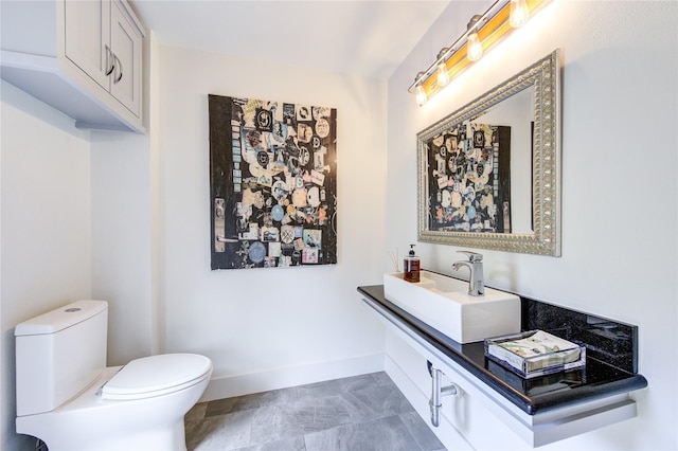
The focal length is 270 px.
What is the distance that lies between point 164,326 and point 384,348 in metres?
1.66

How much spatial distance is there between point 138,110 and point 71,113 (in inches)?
11.5

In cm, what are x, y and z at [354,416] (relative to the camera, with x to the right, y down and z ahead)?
(10, 123, 172)

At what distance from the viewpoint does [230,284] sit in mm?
1914

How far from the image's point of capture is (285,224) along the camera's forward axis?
1.96 m

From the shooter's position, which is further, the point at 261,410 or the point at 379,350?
the point at 379,350

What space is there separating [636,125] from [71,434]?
2331 millimetres

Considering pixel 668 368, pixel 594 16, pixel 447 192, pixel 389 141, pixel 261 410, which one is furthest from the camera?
pixel 389 141

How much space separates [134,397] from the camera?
121cm

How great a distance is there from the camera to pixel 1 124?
1087 mm

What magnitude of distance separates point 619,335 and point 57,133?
2436 mm

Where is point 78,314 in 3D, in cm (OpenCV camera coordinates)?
(-125, 43, 129)

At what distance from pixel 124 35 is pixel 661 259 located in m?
2.38

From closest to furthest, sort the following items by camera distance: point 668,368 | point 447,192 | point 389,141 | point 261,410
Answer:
point 668,368 → point 447,192 → point 261,410 → point 389,141

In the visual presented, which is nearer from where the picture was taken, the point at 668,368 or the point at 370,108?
the point at 668,368

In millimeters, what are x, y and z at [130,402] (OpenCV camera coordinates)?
(-937, 799, 1204)

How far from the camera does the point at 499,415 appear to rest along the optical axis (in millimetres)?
720

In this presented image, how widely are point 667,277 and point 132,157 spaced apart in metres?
2.35

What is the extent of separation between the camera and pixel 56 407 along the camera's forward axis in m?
1.17

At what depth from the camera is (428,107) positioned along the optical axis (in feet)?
5.40

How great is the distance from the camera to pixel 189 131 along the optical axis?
1.84 meters

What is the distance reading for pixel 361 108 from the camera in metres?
2.18

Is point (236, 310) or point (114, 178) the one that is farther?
point (236, 310)
